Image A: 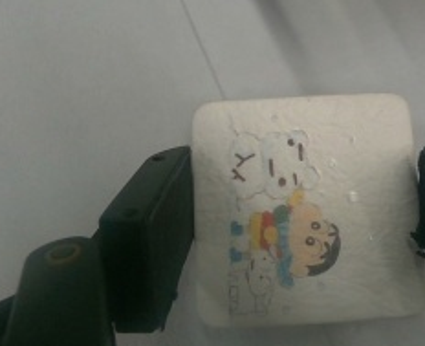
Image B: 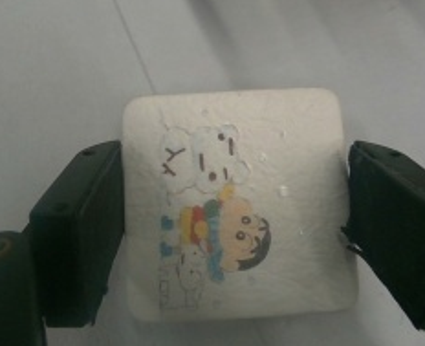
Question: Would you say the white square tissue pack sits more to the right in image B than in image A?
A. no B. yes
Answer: A

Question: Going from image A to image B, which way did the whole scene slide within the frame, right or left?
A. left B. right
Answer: A

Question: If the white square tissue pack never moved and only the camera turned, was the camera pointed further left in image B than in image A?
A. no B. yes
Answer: A

